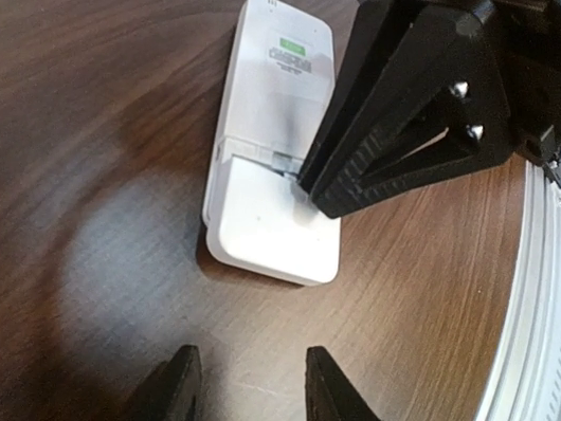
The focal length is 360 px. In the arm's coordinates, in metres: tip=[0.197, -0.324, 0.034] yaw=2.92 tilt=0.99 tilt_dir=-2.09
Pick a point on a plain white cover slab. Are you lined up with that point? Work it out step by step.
Plain white cover slab: at (272, 229)
Going straight down, the gripper lands at: (220, 360)
Error right in the picture: about 0.010 m
Error up in the picture: about 0.045 m
Picture right, in the arm's axes = (cos(yaw), sin(yaw)) = (cos(2.92), sin(2.92)) = (-0.976, 0.220)
Picture up, in the arm's axes = (-sin(yaw), cos(yaw)) = (-0.220, -0.976)
Move = error right * picture right + error up * picture up = 0.010 * (-0.976, 0.220) + 0.045 * (-0.220, -0.976) = (-0.020, -0.042) m
Target = tip + move = (0.197, -0.324) + (-0.020, -0.042) = (0.177, -0.366) m
Length of the move = sqrt((-0.020)^2 + (-0.042)^2) = 0.047 m
Lined up (within 0.02 m)? 0.047 >= 0.02, so no
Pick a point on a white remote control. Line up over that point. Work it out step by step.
White remote control: at (275, 88)
Going straight down, the gripper lands at: (220, 360)
Error right in the picture: about 0.014 m
Error up in the picture: about 0.115 m
Picture right, in the arm's axes = (cos(yaw), sin(yaw)) = (cos(2.92), sin(2.92)) = (-0.976, 0.220)
Picture up, in the arm's axes = (-sin(yaw), cos(yaw)) = (-0.220, -0.976)
Move = error right * picture right + error up * picture up = 0.014 * (-0.976, 0.220) + 0.115 * (-0.220, -0.976) = (-0.039, -0.109) m
Target = tip + move = (0.197, -0.324) + (-0.039, -0.109) = (0.158, -0.433) m
Length of the move = sqrt((-0.039)^2 + (-0.109)^2) = 0.116 m
Lined up to begin with (within 0.02 m)? 0.116 >= 0.02, so no
